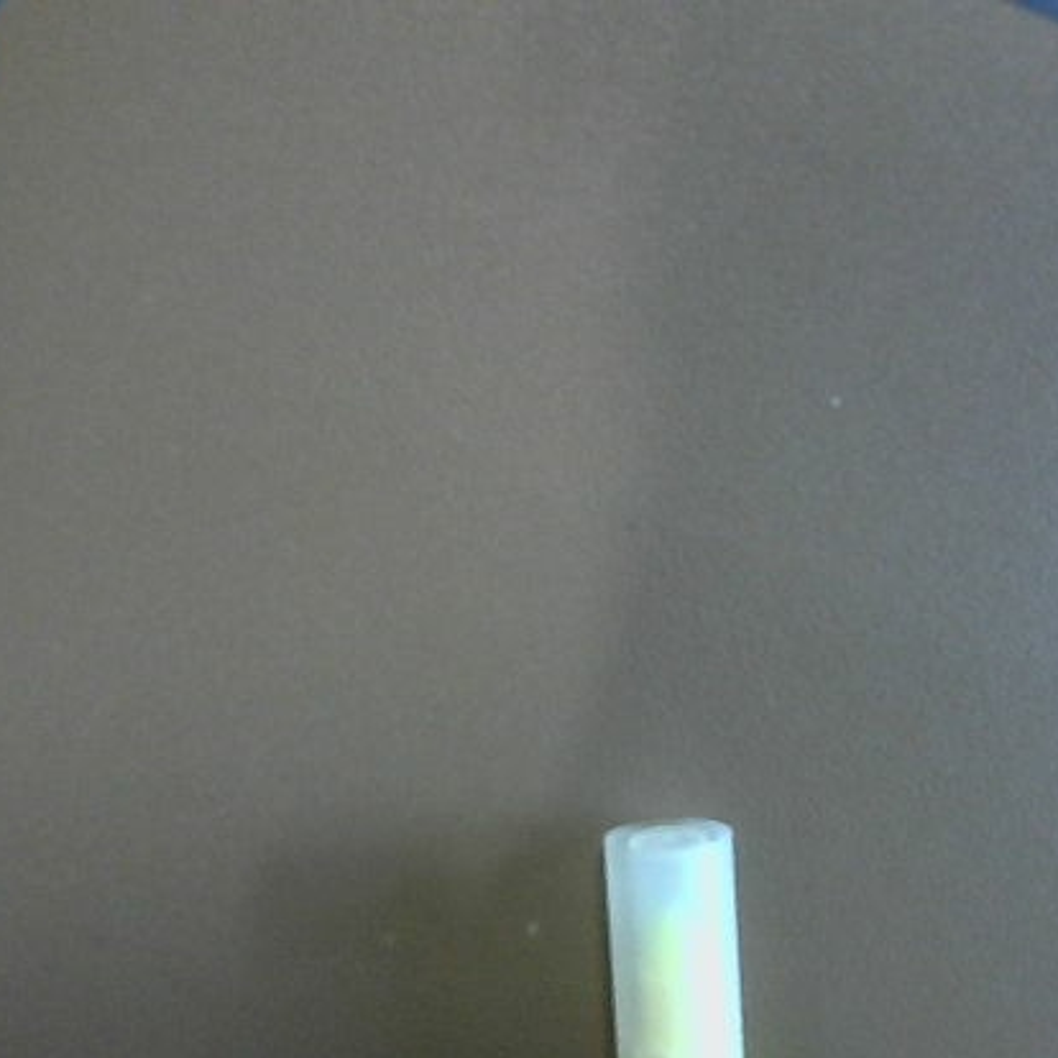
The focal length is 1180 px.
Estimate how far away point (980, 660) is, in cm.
15.1
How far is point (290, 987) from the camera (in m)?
0.148
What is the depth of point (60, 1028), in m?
0.147
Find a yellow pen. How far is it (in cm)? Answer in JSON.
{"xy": [678, 1010], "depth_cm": 14.3}
